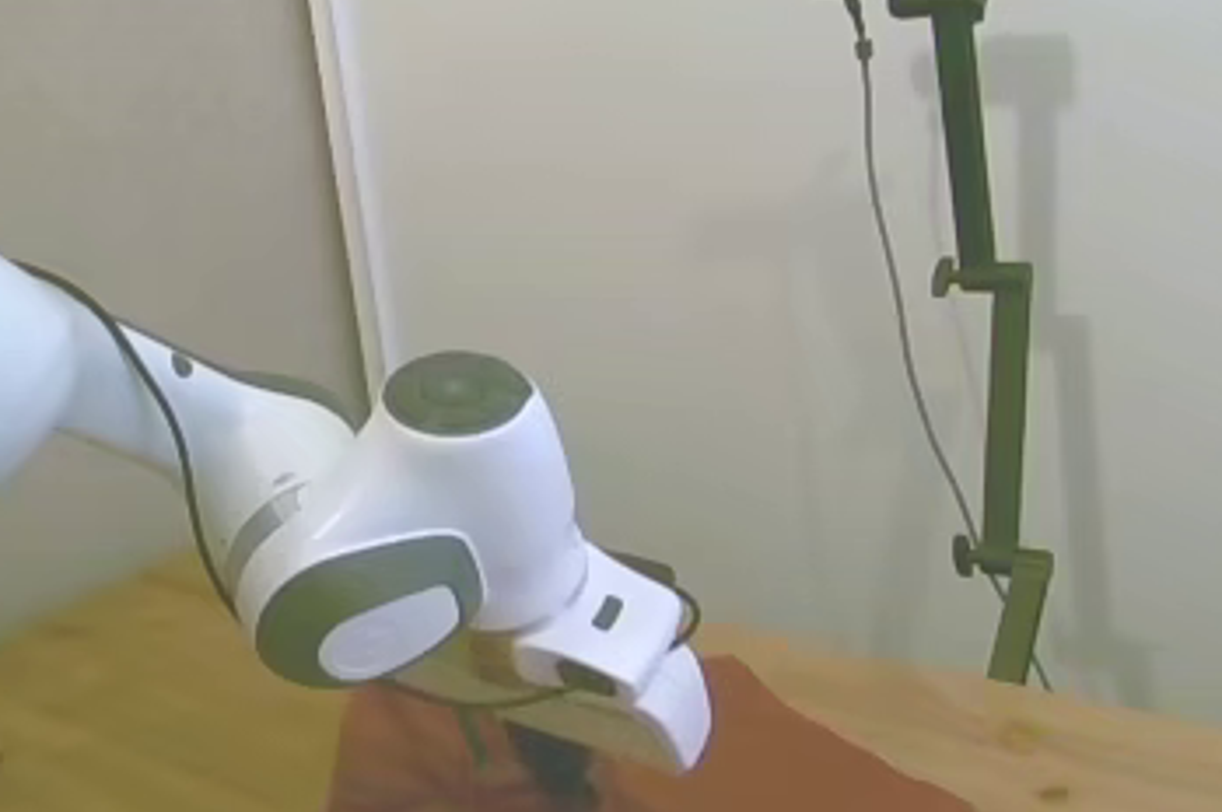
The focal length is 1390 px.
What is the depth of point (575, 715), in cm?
76.2
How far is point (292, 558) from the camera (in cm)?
63.4
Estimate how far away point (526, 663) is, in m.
0.710
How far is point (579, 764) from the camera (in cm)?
80.9
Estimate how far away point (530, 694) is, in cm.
77.2
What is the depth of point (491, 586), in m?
0.679
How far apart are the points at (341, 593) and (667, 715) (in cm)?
19.5
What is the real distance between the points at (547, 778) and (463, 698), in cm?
8.0
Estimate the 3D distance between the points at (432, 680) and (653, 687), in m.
0.157
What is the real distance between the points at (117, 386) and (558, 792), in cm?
38.5
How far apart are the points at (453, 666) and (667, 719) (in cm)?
13.8
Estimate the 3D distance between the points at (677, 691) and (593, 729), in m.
0.067
